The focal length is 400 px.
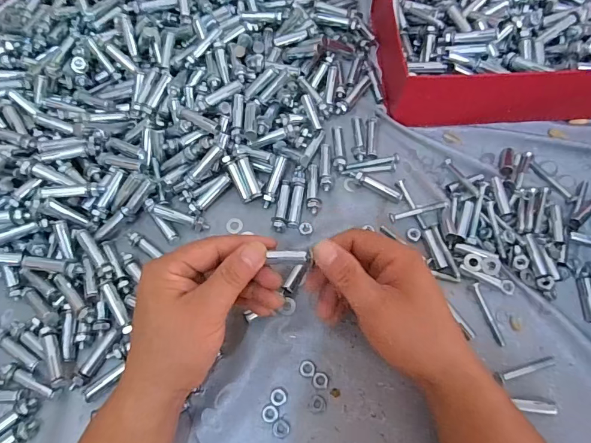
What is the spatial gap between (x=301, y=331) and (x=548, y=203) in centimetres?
26.9

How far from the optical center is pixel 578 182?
1.351 feet

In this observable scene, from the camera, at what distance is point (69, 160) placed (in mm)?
392

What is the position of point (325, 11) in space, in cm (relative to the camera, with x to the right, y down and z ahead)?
(3.5, -25.1, 47.6)

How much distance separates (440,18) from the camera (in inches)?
16.90

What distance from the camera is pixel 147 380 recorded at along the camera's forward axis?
26.0 cm

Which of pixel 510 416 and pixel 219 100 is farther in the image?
pixel 219 100

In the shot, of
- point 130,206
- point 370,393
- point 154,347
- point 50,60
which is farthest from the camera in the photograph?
point 50,60

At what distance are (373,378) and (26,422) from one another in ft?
0.932

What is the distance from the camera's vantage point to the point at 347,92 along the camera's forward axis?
44.8 cm

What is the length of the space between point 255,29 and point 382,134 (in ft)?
0.650

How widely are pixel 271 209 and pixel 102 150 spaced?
18.2 centimetres

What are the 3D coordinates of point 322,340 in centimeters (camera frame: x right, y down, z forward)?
(2.4, 10.5, 35.0)

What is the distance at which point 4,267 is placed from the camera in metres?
0.367

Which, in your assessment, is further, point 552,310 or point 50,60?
point 50,60

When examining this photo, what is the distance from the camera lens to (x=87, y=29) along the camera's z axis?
0.456 m

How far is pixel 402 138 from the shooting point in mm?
430

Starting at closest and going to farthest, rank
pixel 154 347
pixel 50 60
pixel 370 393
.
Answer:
pixel 154 347 → pixel 370 393 → pixel 50 60

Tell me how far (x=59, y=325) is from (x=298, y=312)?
0.694 ft

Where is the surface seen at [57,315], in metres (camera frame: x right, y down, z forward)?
(-0.211, 0.083, 0.354)

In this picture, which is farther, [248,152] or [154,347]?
[248,152]

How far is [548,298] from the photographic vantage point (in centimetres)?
36.2

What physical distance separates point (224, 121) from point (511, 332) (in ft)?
1.098
